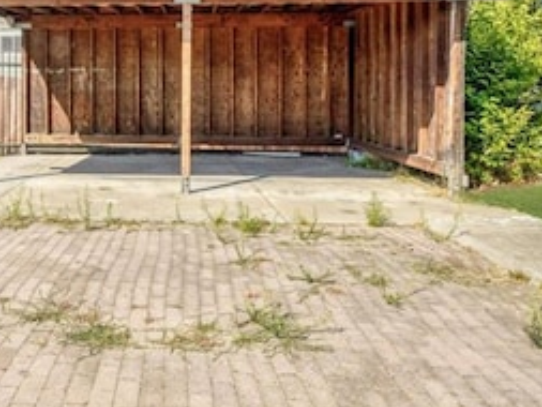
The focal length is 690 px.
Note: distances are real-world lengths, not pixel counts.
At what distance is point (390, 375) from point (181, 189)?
5.88 m

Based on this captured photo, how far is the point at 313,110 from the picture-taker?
14038 millimetres

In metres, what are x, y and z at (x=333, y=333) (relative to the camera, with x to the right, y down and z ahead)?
(0.32, 0.74, 4.37)

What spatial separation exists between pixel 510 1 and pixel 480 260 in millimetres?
6828

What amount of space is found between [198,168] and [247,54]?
9.89 ft

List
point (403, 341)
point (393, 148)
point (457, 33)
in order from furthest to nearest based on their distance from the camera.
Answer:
point (393, 148), point (457, 33), point (403, 341)

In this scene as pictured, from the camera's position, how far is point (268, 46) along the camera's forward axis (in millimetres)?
13738

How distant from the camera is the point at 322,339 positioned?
4249 mm

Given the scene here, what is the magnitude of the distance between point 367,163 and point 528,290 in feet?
23.9

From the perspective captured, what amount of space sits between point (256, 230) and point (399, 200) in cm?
279

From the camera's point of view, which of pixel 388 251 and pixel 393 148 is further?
pixel 393 148

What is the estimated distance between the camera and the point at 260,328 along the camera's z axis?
430 cm

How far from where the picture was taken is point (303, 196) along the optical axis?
923 centimetres

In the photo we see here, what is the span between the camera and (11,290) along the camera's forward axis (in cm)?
463

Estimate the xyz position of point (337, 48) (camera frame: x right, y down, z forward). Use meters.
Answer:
(1.25, -3.05, 13.80)

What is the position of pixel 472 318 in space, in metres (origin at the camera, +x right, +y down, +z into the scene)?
(1.19, 0.68, 4.86)

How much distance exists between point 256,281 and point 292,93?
9.11 meters

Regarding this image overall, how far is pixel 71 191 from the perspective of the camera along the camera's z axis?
348 inches

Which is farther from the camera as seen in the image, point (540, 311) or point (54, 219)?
point (54, 219)

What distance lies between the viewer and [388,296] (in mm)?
5092

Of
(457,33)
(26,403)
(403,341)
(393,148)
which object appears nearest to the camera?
(26,403)

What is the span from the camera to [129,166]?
12026 mm

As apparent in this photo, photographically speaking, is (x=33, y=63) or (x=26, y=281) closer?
(x=26, y=281)
